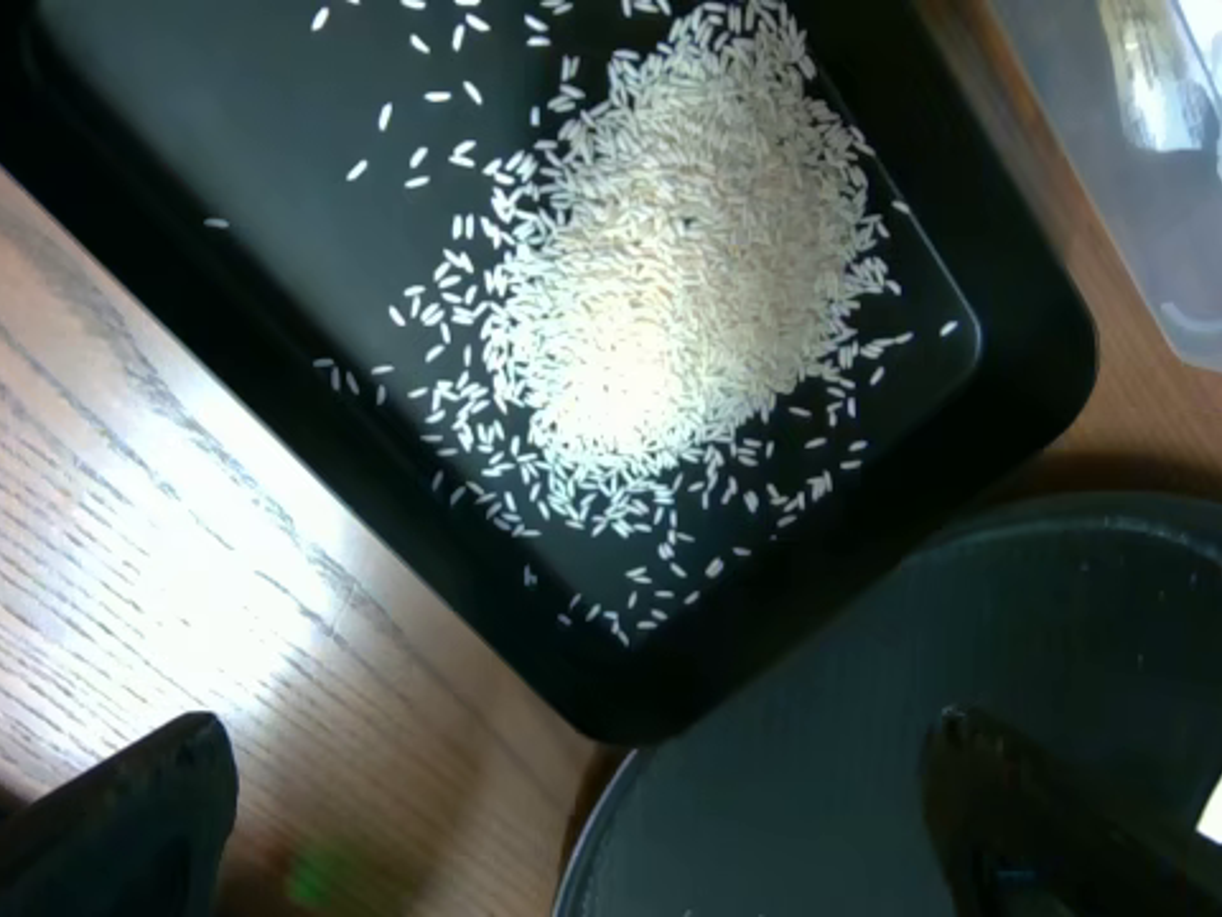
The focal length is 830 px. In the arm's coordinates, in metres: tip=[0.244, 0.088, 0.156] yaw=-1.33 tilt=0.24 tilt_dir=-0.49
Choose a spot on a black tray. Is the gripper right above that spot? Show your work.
Black tray: at (164, 110)
Spot straight below the gripper: (494, 421)
Gap right in the picture ≈ -0.086 m
Gap up in the picture ≈ 0.087 m
Picture right, in the arm's axes = (cos(yaw), sin(yaw)) = (cos(-1.33), sin(-1.33)) = (0.238, -0.971)
Picture up, in the arm's axes = (-sin(yaw), cos(yaw)) = (0.971, 0.238)
Move = gap right × picture right + gap up × picture up = -0.086 × (0.238, -0.971) + 0.087 × (0.971, 0.238) = (0.064, 0.104) m
Goal = tip + move = (0.244, 0.088) + (0.064, 0.104) = (0.308, 0.192) m
Length of the move = √(0.064² + 0.104²) = 0.122 m
Lined up (within 0.02 m)? 0.122 ≥ 0.02, so no
